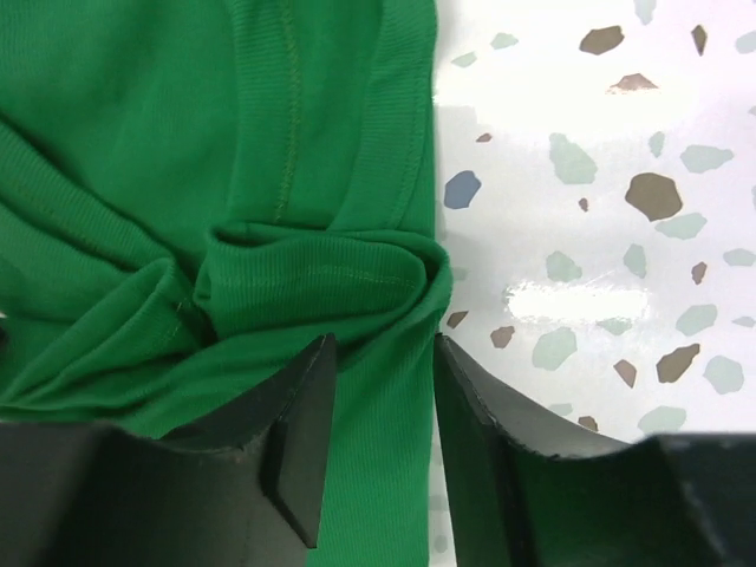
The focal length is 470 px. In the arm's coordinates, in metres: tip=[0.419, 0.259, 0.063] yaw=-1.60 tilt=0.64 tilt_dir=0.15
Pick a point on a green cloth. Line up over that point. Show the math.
Green cloth: at (216, 162)
Spot straight below the gripper: (390, 327)
Gap right in the picture ≈ -0.069 m
Gap up in the picture ≈ 0.058 m
Picture right, in the arm's axes = (cos(yaw), sin(yaw)) = (cos(-1.60), sin(-1.60)) = (-0.029, -1.000)
Picture up, in the arm's axes = (-sin(yaw), cos(yaw)) = (1.000, -0.029)
Move = gap right × picture right + gap up × picture up = -0.069 × (-0.029, -1.000) + 0.058 × (1.000, -0.029) = (0.060, 0.067) m
Goal = tip + move = (0.419, 0.259) + (0.060, 0.067) = (0.479, 0.326) m
Length of the move = √(0.060² + 0.067²) = 0.090 m
Lined up before moving (within 0.02 m)? 0.090 ≥ 0.02, so no
